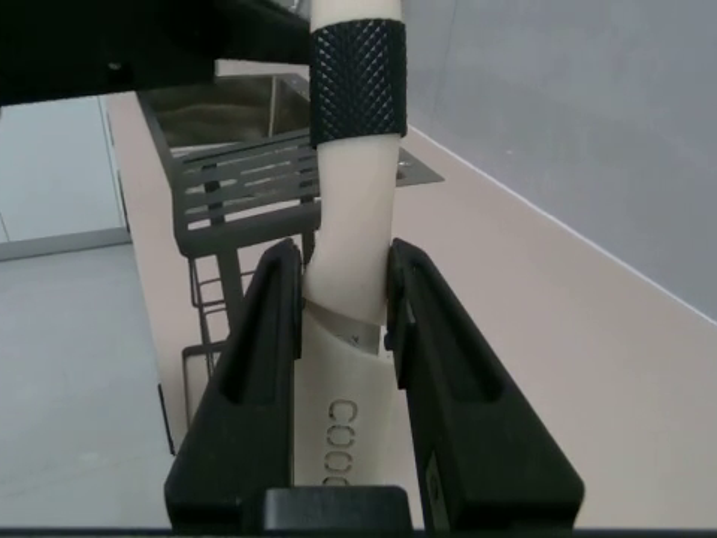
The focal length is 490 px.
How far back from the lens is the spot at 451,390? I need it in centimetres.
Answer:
8.4 centimetres.
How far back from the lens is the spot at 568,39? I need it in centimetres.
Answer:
72.4 centimetres.
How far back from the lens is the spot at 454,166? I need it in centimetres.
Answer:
78.0 centimetres.
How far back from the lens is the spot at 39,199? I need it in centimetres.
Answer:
148.2 centimetres.
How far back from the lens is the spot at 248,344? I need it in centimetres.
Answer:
8.9 centimetres.
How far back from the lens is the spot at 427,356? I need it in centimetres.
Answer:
8.7 centimetres.
